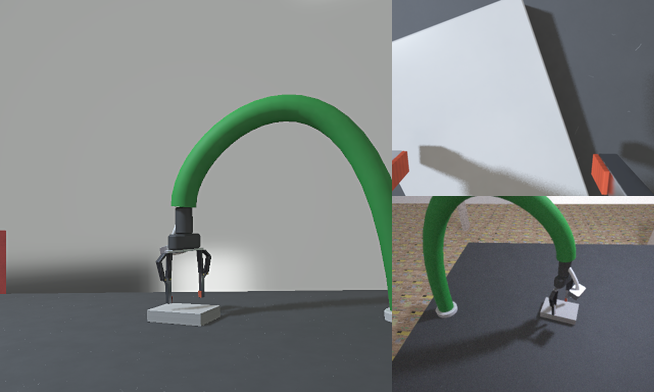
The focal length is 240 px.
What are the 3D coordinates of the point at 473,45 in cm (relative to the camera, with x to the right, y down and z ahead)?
(-2.6, -2.7, 12.3)

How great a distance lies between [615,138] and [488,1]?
0.123 metres

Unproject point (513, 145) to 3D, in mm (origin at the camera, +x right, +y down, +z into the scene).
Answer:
(-5, 27, 134)

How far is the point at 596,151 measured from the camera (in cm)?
16.6

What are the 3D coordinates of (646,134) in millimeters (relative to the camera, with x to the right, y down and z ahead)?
(84, 25, 164)

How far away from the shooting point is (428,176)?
0.452 ft

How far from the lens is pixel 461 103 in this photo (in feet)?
0.425

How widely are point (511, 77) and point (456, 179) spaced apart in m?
0.068

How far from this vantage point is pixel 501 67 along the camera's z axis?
126 millimetres

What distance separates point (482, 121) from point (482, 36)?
45 mm

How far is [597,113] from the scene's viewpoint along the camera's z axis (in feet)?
0.528

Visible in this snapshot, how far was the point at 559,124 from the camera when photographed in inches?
5.21

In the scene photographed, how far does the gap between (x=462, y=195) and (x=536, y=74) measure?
0.083m

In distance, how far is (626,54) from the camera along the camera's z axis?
15.3 cm

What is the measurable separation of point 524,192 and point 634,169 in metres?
0.083

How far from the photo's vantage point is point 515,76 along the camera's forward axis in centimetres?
12.7

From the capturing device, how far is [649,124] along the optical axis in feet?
0.534
